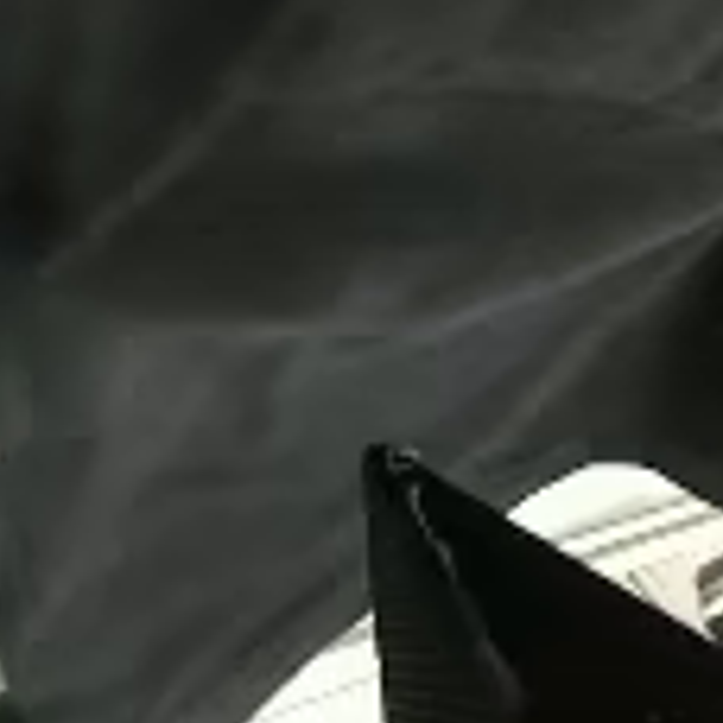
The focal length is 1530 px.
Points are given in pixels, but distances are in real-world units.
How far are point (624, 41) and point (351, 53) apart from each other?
1.82 inches

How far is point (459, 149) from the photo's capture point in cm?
19.5

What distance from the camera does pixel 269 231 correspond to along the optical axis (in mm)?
180

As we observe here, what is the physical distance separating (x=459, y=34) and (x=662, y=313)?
121mm

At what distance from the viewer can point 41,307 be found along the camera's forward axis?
0.543ft

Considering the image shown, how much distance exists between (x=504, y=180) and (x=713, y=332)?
0.309ft

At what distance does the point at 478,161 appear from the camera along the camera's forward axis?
0.20 meters

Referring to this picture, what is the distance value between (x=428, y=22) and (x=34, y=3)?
51 millimetres

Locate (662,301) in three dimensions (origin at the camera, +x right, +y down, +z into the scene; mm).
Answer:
(52, -11, 275)

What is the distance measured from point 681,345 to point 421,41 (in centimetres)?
13.8

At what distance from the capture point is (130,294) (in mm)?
172

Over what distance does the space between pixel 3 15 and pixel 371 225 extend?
7.5 centimetres

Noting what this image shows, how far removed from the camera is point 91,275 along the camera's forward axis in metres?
0.17

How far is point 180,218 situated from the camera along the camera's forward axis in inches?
6.63

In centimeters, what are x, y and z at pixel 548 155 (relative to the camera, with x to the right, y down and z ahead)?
(2.5, -2.8, 20.9)

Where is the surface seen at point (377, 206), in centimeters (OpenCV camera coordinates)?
(0.2, -1.9, 19.1)

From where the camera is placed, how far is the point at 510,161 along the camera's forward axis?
20.5 cm

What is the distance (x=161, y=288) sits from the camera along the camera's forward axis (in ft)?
0.57
